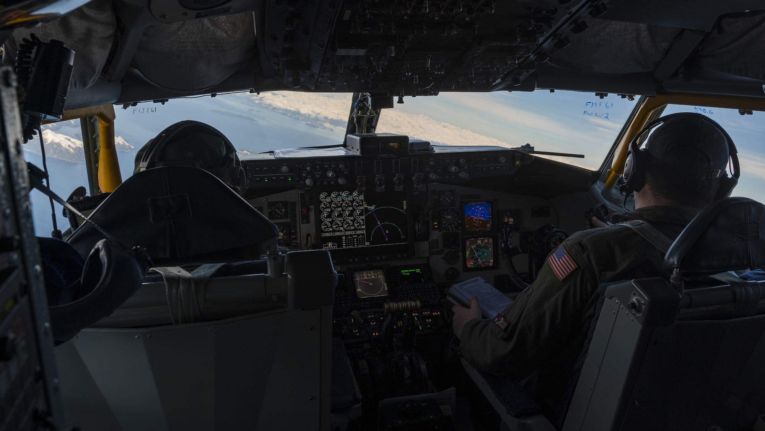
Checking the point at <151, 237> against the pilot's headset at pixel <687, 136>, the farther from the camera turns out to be the pilot's headset at pixel <687, 136>.
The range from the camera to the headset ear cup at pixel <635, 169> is 107.3 centimetres.
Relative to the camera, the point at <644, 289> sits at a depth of 79.3 centimetres.
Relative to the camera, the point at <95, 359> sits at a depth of 74.3 centimetres.
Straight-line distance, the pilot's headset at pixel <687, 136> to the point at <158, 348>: 93.3 centimetres.
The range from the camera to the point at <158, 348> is 74.0 centimetres.
